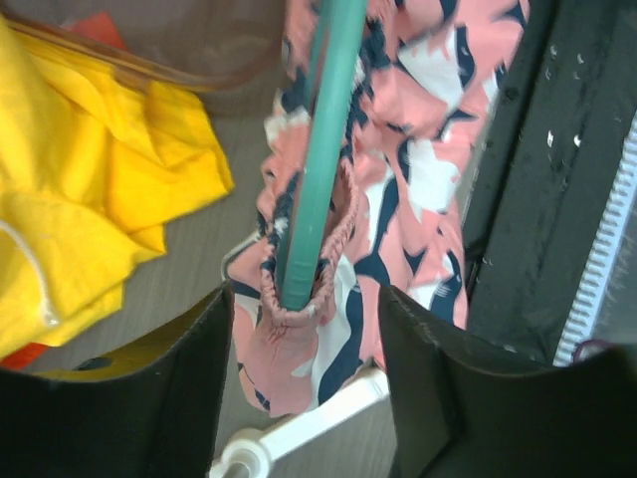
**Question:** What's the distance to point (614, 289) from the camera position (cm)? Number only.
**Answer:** 40.6

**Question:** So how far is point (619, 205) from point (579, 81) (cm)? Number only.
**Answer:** 13.8

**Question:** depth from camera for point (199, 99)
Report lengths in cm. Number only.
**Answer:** 46.2

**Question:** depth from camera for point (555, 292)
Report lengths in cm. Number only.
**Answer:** 41.1

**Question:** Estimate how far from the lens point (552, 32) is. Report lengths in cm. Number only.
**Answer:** 41.6

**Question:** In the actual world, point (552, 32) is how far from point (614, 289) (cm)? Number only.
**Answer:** 28.2

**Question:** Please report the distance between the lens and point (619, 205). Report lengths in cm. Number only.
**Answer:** 40.5

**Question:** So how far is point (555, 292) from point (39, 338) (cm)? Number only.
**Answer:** 54.8

